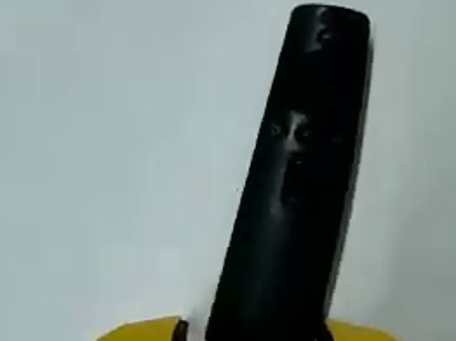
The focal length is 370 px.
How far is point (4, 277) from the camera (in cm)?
14.4
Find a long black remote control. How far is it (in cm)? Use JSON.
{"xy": [270, 294], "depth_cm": 11.7}
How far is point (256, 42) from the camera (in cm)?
17.5
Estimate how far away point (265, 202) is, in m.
0.130
